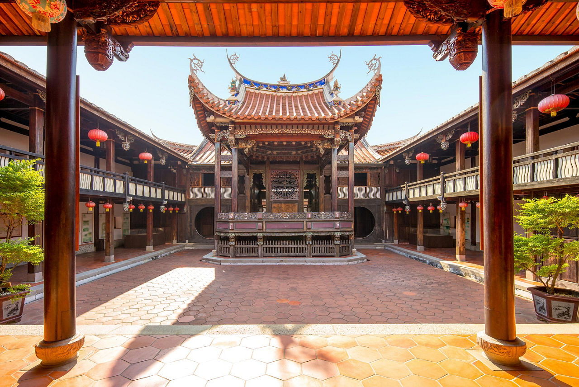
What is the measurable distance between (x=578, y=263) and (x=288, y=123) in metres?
9.49

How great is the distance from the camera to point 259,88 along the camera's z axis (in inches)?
532

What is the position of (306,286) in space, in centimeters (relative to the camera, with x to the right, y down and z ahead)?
(44, 247, 684)

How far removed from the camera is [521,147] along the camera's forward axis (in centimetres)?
1079

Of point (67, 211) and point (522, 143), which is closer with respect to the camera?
point (67, 211)

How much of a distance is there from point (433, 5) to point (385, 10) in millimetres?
550

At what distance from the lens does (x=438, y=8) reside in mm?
2797

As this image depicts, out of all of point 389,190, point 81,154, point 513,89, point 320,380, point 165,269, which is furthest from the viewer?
point 389,190

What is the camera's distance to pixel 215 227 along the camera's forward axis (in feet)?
36.3

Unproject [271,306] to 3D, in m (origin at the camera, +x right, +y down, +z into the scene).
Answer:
(-0.36, 2.30, 5.21)

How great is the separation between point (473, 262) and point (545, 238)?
538cm

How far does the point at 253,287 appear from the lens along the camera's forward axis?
673 centimetres

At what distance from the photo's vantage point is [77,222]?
2.58 m

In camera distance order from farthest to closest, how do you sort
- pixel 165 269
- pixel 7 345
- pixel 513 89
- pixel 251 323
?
pixel 165 269 → pixel 513 89 → pixel 251 323 → pixel 7 345

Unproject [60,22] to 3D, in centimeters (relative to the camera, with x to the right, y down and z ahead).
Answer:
(-239, -178, 269)

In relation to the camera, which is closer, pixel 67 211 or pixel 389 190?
pixel 67 211

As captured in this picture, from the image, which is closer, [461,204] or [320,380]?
[320,380]

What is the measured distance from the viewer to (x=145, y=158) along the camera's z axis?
11648 millimetres

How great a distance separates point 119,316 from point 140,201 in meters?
10.7

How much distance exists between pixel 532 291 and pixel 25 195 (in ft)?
31.3

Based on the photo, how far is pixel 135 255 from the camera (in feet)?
38.7

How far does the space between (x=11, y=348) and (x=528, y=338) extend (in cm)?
586

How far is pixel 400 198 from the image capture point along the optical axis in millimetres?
14328
